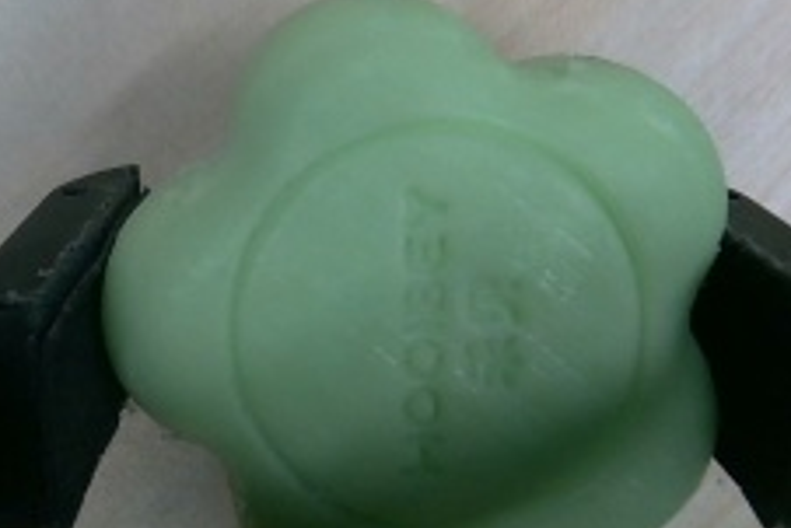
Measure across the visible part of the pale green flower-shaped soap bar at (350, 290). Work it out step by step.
Actual size ≈ 5.6 cm
Edges: (110, 279), (687, 307)
Size in pixels = √((687 − 110)² + (307 − 279)²) = 578 px
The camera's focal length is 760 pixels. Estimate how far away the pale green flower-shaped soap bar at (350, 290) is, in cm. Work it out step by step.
Depth = focal length × actual size / size in pixels = 760 × 5.6 / 578 = 7.4 cm
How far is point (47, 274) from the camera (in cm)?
7.1
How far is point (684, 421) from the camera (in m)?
0.08
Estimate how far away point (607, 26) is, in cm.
11.5
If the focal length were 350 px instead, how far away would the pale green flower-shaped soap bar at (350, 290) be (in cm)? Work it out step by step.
Depth = focal length × actual size / size in pixels = 350 × 5.6 / 578 = 3.4 cm
